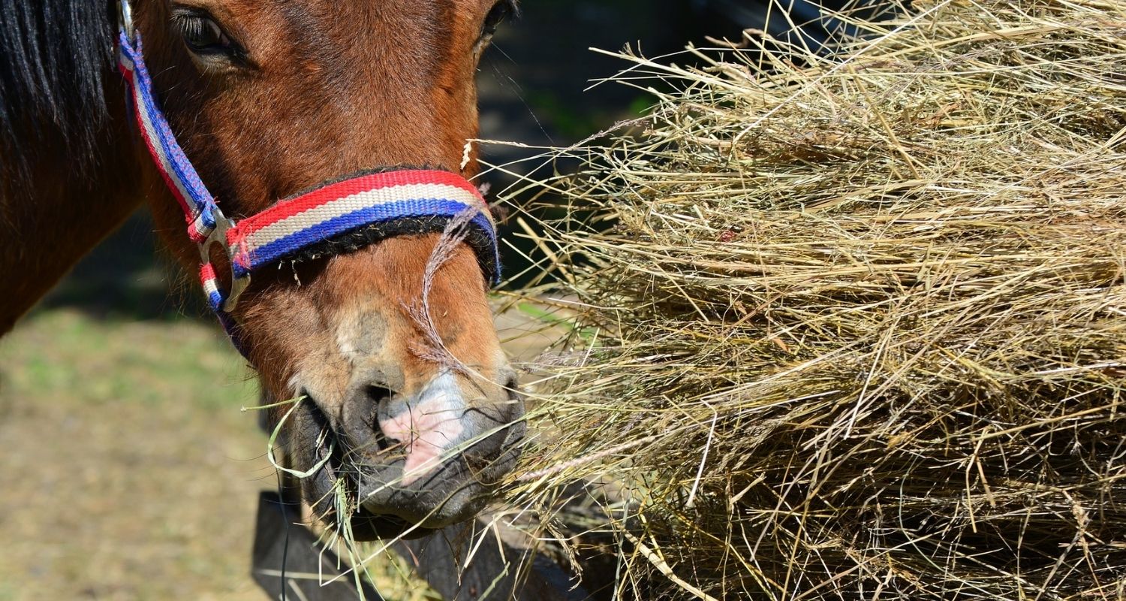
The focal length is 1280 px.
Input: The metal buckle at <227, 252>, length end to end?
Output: Approx. 6.0cm
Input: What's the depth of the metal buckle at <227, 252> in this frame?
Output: Approx. 74.9cm
